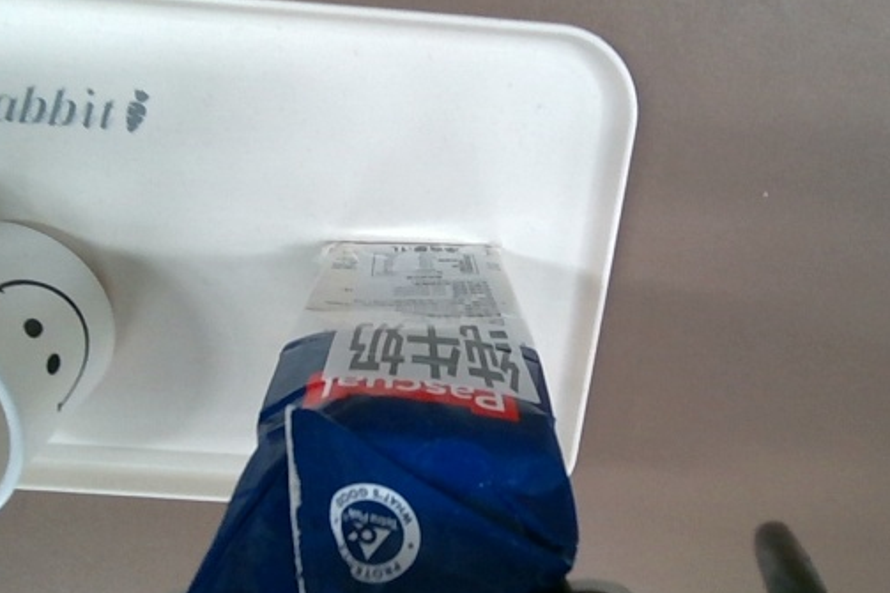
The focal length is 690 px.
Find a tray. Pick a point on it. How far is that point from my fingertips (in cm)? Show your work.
Where the fingertips would meet: at (402, 542), depth ≈ 16.4 cm
Tray: at (199, 138), depth ≈ 27.1 cm
Ahead = object depth − fingertip depth = 27.1 − 16.4 = 10.7 cm
Right of the fingertips ≈ -8.8 cm
Down from the fingertips ≈ -12.1 cm
Distance = √(ahead² + right² + down²) = √(10.7² + (-8.8)² + (-12.1)²) = 18.4 cm
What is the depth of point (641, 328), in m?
0.311
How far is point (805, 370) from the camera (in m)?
0.321
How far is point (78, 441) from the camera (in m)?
0.321
